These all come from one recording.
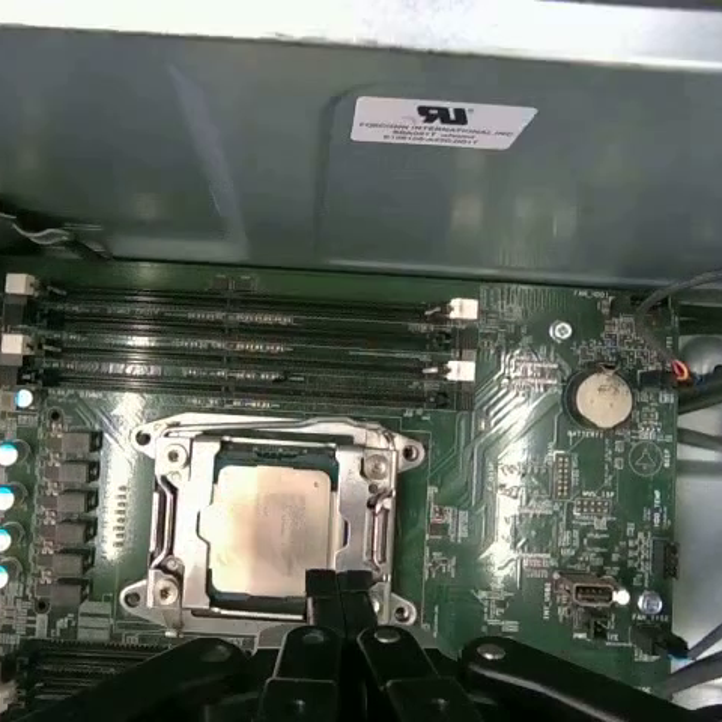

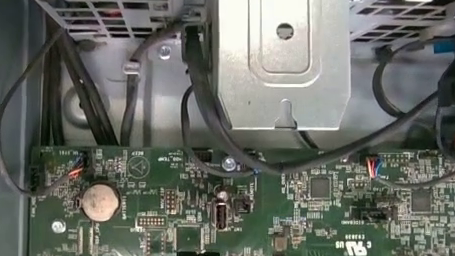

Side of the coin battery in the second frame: left.
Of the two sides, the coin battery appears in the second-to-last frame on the right.
